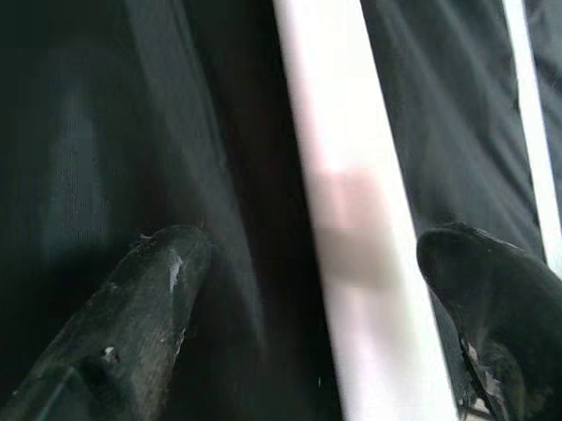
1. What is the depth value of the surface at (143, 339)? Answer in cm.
The depth is 6.4 cm.
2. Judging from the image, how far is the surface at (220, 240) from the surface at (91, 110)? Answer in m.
roughly 0.057 m
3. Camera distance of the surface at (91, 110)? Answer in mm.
The depth is 118 mm.
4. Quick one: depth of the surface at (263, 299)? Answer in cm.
Around 12.7 cm.
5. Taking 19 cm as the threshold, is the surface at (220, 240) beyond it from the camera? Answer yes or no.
No
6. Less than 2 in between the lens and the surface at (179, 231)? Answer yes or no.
No
